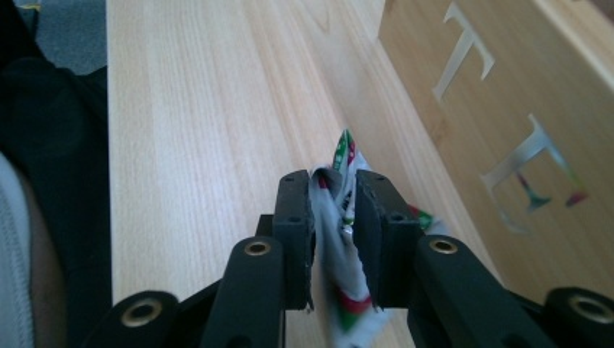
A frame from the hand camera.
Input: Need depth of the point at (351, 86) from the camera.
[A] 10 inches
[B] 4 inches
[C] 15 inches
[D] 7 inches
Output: D
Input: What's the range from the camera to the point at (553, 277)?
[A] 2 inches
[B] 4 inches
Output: B
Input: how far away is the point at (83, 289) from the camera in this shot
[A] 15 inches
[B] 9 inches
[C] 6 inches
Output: C
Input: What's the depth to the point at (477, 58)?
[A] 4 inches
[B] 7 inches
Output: A
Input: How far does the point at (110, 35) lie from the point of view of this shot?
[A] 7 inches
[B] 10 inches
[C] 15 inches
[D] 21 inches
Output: A
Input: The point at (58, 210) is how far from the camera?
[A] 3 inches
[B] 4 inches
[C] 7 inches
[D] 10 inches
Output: C
